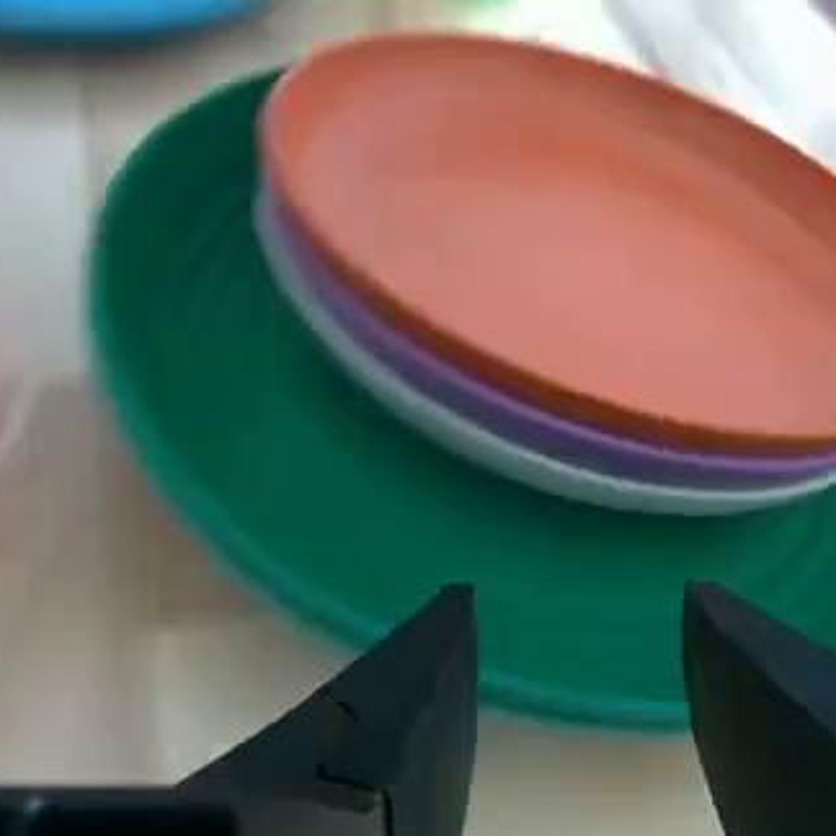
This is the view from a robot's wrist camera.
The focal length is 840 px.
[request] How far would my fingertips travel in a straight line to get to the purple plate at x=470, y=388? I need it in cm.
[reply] 8.0 cm
